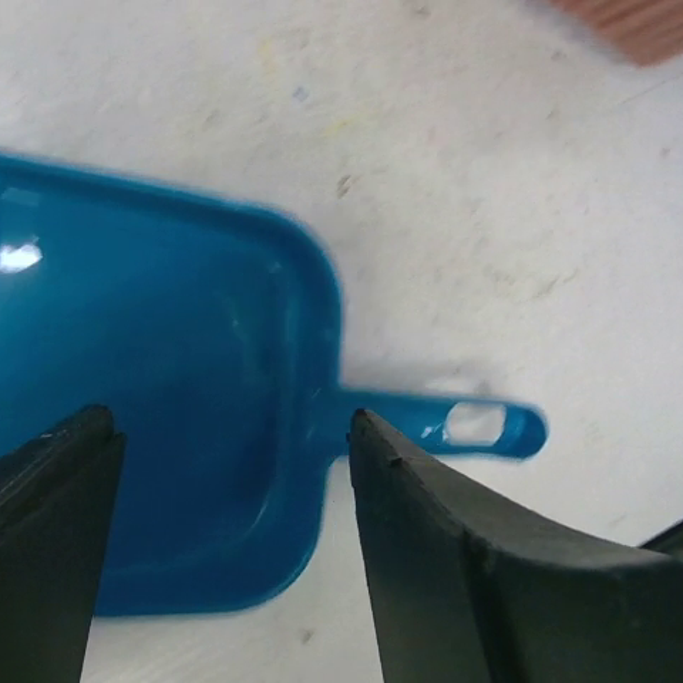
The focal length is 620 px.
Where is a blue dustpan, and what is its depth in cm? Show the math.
Position in the image: (135, 298)
Endpoints: (181, 613), (256, 208)
Size in the image = √((256 - 181)² + (613 - 208)²) = 412 px
True size ≈ 12.2 cm
Depth = focal length · true size / size in the image = 620 · 12.2 / 412 = 18.4 cm
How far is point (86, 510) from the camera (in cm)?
11.4
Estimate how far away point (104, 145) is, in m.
0.174
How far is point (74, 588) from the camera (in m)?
0.110
